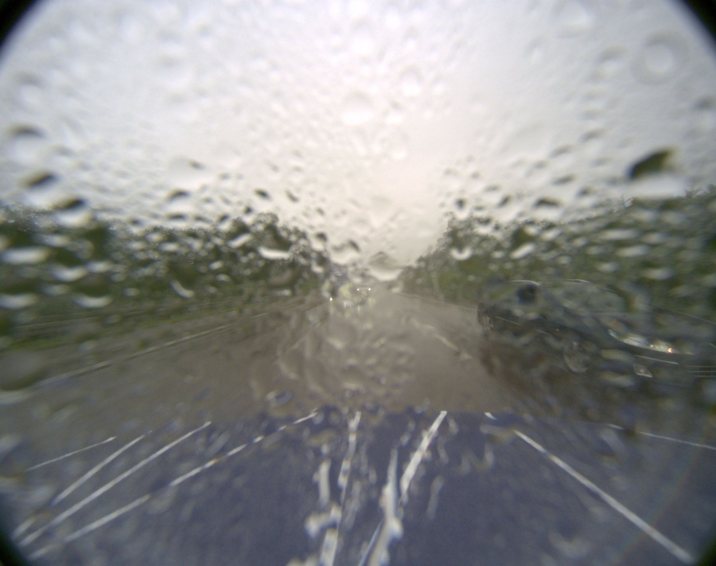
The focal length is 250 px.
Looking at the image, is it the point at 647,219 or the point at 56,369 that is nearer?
the point at 56,369

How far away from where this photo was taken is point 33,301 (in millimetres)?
11327

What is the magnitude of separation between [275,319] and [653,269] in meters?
13.2

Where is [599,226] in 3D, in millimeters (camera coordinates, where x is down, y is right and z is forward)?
(-7297, 29744, 31106)

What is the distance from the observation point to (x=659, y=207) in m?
27.9

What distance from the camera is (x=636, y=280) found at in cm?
655

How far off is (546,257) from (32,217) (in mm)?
89034

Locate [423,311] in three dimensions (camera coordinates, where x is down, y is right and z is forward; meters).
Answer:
(1.39, 3.43, 13.38)

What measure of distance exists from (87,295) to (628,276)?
79.2ft

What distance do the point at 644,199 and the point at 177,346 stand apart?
4493cm

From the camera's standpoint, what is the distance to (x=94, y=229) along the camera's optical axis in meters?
50.9

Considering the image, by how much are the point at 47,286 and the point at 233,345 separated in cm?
1078

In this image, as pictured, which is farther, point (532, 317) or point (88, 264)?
point (88, 264)

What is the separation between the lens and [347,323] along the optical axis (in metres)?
10.3

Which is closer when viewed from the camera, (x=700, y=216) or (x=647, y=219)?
(x=700, y=216)

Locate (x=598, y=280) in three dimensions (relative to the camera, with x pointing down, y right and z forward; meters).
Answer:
(-0.16, 7.14, 7.52)

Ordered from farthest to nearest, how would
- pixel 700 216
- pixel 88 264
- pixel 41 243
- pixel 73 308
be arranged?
pixel 41 243
pixel 88 264
pixel 700 216
pixel 73 308

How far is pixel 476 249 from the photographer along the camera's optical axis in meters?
76.7

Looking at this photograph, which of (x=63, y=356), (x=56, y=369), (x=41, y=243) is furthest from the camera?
(x=41, y=243)

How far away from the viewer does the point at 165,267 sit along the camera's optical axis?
58239mm

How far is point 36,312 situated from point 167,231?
245ft

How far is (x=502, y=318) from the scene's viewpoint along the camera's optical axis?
5.71 meters

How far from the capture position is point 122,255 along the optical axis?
173 ft
